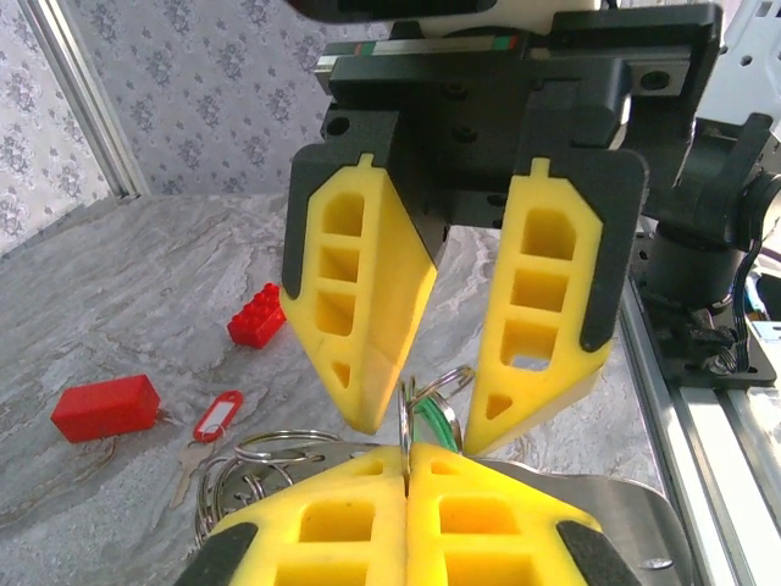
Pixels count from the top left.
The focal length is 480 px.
**Question:** how far is the red-tagged key off the gripper centerline, left or right in cm? Roughly is fine. Answer in a sentence.
**Answer:** The TCP must translate sideways to align with the red-tagged key, by 14 centimetres left.

**Question:** In gripper-forward terms, how far away is the red-tagged key from the tips in cm? Roughly is fine. Answer in a sentence.
**Answer:** The forward offset of the red-tagged key from the gripper's fingertips along the gripper's axis is 20 centimetres.

